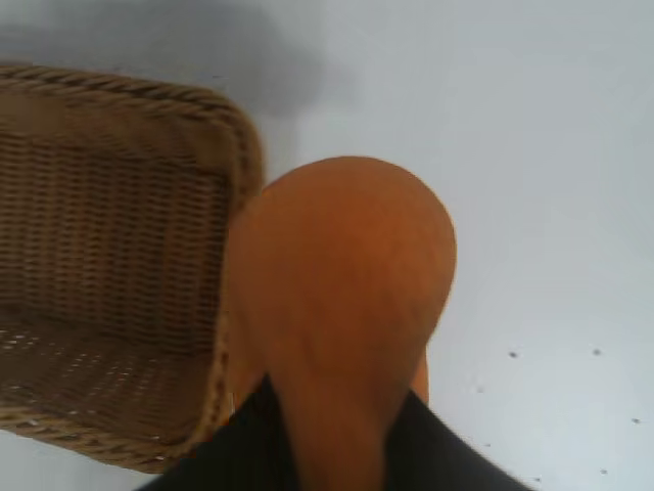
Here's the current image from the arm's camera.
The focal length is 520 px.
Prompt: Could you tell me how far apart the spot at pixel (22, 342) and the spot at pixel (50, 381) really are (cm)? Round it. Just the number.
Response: 5

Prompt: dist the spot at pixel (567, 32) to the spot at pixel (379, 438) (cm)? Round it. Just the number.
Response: 31

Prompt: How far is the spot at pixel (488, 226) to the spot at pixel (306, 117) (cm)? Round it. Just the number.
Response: 13

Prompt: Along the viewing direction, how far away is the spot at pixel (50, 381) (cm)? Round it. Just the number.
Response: 31

